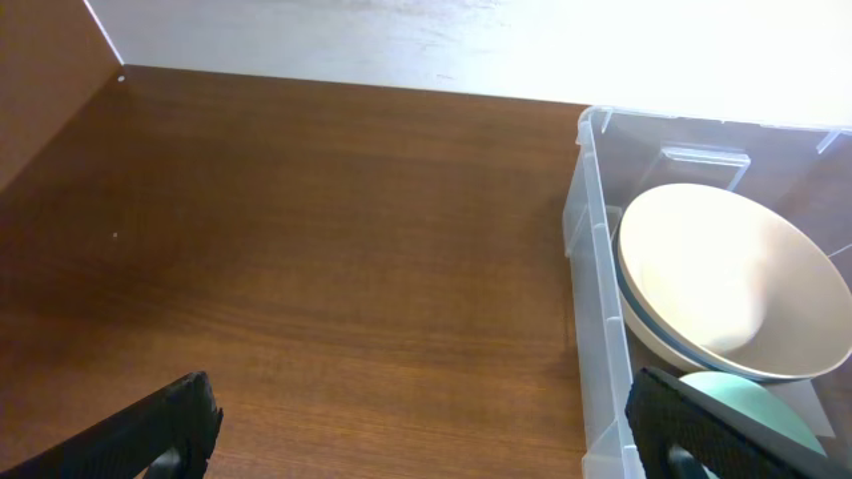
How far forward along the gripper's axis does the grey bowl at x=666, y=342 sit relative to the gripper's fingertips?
22cm.

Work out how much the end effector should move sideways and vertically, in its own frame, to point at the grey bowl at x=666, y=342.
Right by 20cm and down by 16cm.

